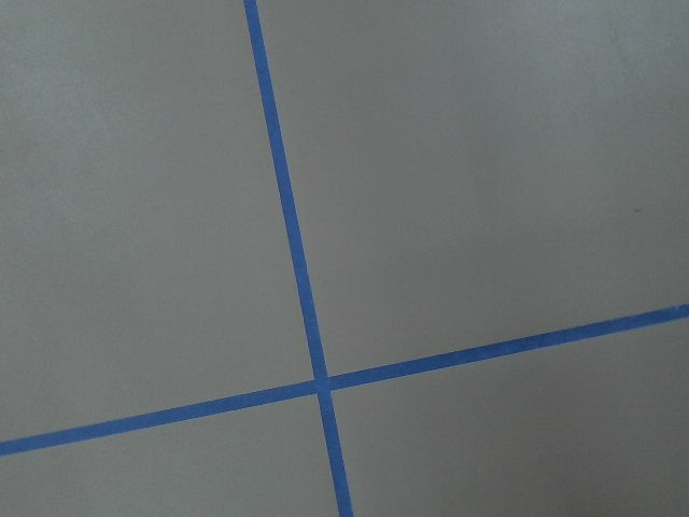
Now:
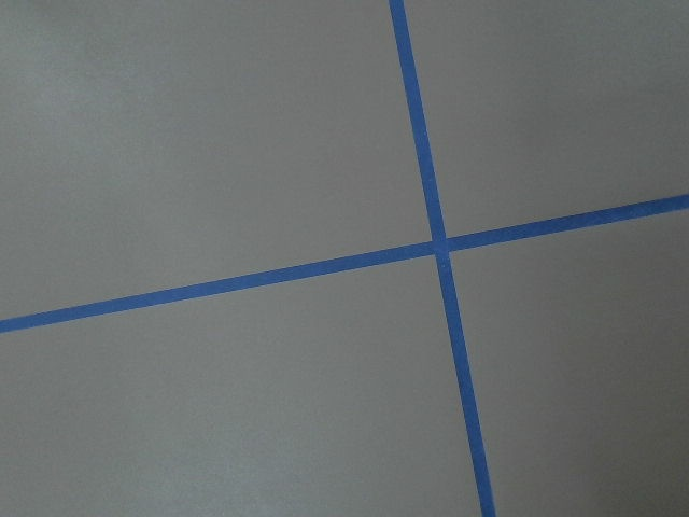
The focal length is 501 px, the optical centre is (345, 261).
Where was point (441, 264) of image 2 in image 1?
[324, 403]
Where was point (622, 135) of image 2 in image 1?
[484, 279]
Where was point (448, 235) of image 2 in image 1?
[329, 374]
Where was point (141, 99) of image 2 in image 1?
[28, 239]
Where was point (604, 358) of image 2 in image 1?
[483, 495]
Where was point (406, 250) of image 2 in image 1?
[288, 389]
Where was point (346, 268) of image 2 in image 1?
[228, 409]
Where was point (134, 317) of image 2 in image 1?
[1, 465]
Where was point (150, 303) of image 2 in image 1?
[20, 449]
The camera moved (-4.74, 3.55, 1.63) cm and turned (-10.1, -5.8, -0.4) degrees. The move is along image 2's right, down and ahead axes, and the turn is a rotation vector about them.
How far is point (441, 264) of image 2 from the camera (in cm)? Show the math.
Match in image 1: (324, 403)
Lens distortion: small
Corrected for the turn = (324, 403) rotated by (10.1, 5.8, 0.4) degrees = (374, 311)
Shift in x = 374 − 441 = -67 px
Pixels from centre = 374 − 345 = 29 px
Depth = (focal length × move right − pixels from centre × move ahead) / shift = (501 × (-4.74) − 29 × 1.63) / (-67) = (-2374.74 − 47.27) / (-67) = -2422.01 / (-67) = 36.1 cm
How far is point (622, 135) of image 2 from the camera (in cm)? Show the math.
Match in image 1: (484, 279)
Lens distortion: small
Corrected for the turn = (484, 279) rotated by (10.1, 5.8, 0.4) degrees = (542, 190)
Shift in x = 542 − 622 = -80 px
Pixels from centre = 542 − 345 = 197 px
Depth = (focal length × move right − pixels from centre × move ahead) / shift = (501 × (-4.74) − 197 × 1.63) / (-80) = (-2374.74 − 321.11) / (-80) = -2695.85 / (-80) = 33.7 cm
